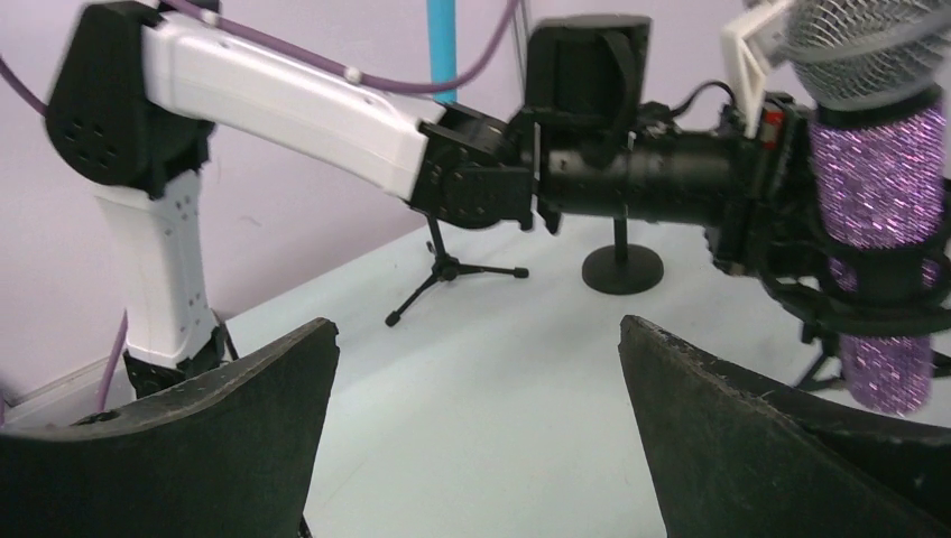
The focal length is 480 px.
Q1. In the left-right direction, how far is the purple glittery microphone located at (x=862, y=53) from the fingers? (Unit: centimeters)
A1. Right by 14.3 cm

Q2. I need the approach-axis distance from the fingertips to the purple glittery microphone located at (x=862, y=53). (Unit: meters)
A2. ~0.094 m

